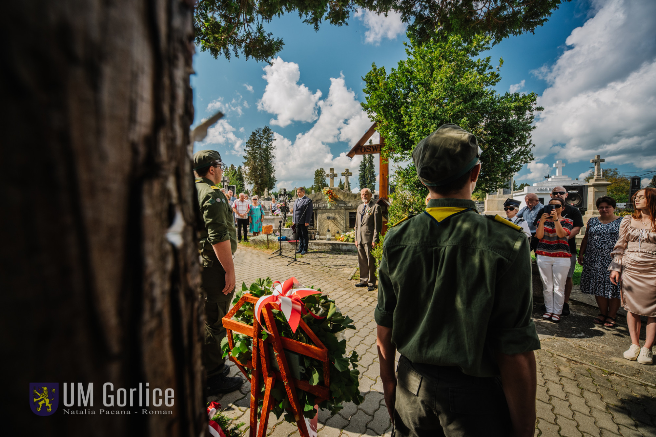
For my lab report, what is the width of the wreath of green leaves?
0.70 m.

How wide is the red and white ribbon near (287, 301), so I know how far to open the claw?
0.28 m.

Width of the military cap near (445, 155) please.
0.22 m.

